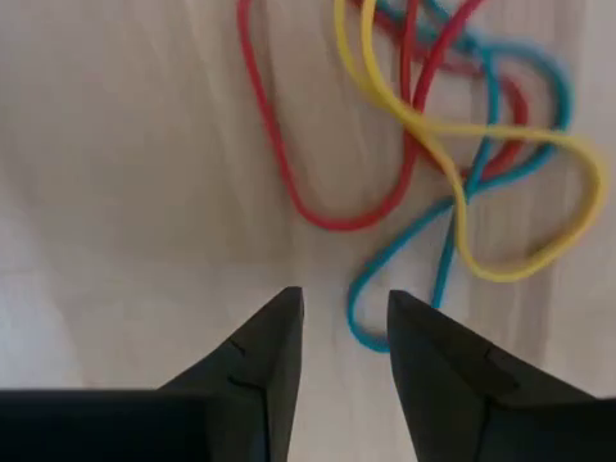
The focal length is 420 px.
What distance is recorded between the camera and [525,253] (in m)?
0.115

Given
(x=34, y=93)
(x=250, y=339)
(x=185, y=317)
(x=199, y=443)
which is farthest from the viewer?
(x=185, y=317)

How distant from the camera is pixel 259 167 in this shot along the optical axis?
10.4 centimetres

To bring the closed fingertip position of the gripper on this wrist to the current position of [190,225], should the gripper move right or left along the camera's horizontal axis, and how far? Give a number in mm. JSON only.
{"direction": "left", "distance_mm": 41}

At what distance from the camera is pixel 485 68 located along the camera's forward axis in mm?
97

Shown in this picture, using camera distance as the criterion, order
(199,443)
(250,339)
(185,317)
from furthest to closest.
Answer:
(185,317), (250,339), (199,443)

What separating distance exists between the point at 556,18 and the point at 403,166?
0.154 ft

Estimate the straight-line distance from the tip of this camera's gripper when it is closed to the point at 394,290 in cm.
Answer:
1.4

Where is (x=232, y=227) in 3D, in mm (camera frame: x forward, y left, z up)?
(109, 20, 1)

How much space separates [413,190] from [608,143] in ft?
0.168

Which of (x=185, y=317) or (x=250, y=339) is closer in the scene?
(x=250, y=339)

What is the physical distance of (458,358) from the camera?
69 millimetres

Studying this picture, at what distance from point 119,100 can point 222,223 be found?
38 mm

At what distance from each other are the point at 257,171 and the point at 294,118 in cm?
1.6

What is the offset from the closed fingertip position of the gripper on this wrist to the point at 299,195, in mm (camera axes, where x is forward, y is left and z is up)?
(-2, 13, 28)

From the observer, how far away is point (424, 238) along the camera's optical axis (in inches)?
4.43

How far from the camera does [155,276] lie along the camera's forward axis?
4.46 inches

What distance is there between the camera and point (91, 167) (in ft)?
0.334

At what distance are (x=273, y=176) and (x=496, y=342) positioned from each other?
0.276 feet

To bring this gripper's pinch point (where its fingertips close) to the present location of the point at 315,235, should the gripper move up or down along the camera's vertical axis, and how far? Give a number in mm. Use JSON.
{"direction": "up", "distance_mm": 18}

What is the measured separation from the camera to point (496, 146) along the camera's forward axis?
4.11 inches

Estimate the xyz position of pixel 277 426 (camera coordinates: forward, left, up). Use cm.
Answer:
(6.7, 0.5, -3.2)

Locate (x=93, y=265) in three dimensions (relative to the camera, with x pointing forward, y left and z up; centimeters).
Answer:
(11.1, 5.8, -0.9)

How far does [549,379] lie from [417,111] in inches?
2.51

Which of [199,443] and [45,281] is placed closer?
[199,443]

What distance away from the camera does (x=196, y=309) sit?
0.385 feet
